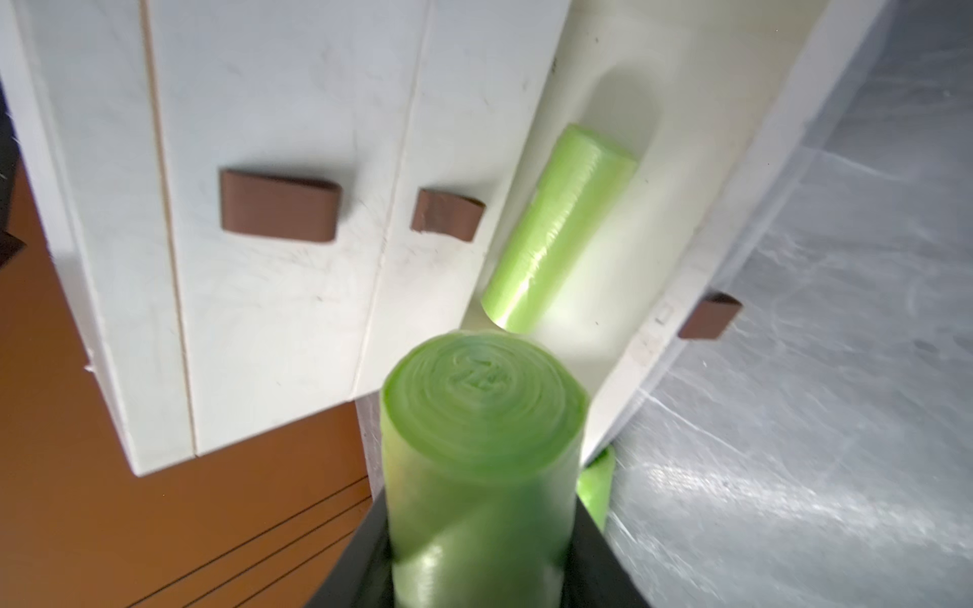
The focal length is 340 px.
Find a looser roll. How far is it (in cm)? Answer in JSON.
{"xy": [589, 169], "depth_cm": 19.7}
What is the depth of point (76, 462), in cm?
40.5
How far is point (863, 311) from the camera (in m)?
0.159
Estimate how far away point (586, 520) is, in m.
0.075
